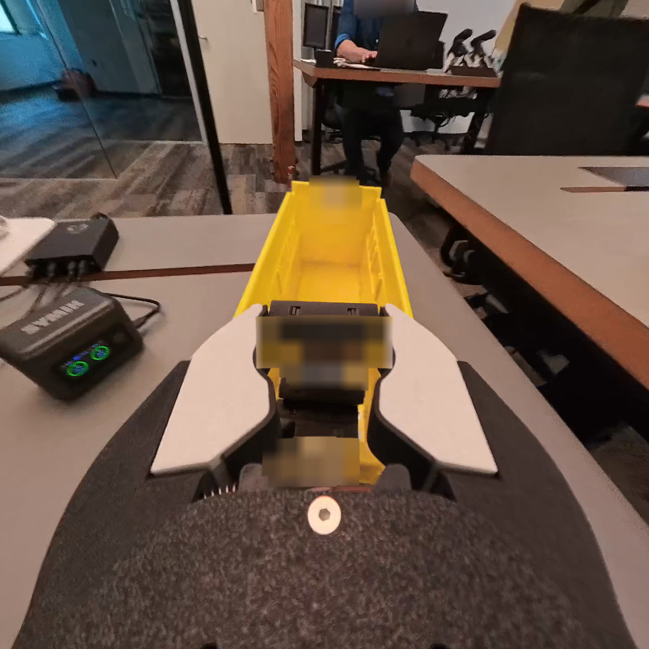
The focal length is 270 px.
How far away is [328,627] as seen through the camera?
3.8 cm

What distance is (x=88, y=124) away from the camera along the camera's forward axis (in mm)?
3406

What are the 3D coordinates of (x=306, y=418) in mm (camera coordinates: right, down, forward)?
(-11, 56, 162)

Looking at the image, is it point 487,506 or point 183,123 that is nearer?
point 487,506

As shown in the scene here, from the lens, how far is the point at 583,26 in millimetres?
680

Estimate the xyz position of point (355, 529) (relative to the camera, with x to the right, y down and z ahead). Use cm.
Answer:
(0.5, 3.6, 4.8)

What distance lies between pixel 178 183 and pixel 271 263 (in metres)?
2.716

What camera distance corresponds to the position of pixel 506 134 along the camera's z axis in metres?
0.767

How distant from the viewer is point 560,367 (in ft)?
3.653

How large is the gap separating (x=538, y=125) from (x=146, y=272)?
41.42 inches

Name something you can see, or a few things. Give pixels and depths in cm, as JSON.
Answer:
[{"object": "open yellow bin", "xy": [386, 245], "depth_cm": 24.1}]

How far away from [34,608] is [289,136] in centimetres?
267.7

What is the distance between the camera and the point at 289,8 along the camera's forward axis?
1745 millimetres

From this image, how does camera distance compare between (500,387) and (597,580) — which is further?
(500,387)

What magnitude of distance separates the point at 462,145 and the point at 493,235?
6.544 feet

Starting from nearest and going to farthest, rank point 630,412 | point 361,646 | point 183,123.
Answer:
point 361,646
point 630,412
point 183,123

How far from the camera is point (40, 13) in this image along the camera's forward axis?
3.290 m

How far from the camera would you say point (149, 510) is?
0.054 metres
